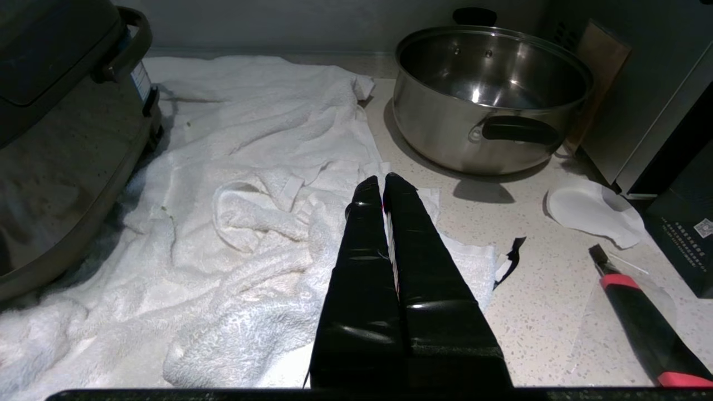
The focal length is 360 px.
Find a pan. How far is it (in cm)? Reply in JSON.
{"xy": [490, 95], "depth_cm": 53.0}
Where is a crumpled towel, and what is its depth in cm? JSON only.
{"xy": [250, 211], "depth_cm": 37.6}
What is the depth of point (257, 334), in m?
0.278
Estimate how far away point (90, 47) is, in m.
0.318
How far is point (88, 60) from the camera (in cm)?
31.2
